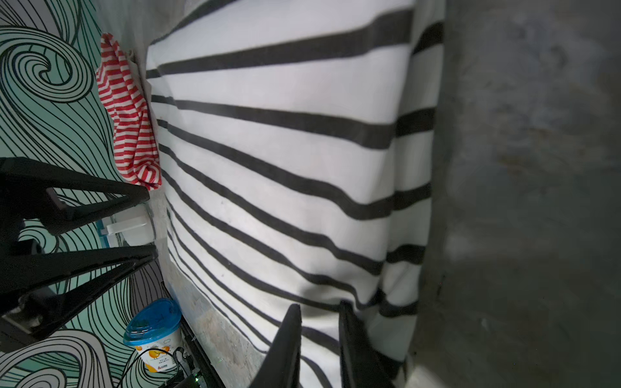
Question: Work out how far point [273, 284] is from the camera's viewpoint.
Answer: 11.7 centimeters

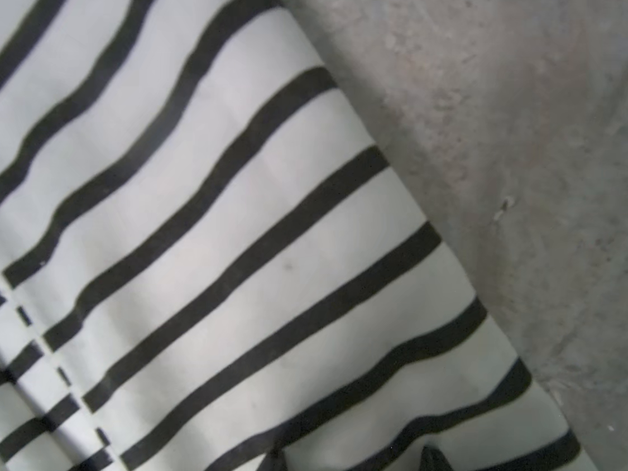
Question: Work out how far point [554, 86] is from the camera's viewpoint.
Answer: 7.0 centimeters

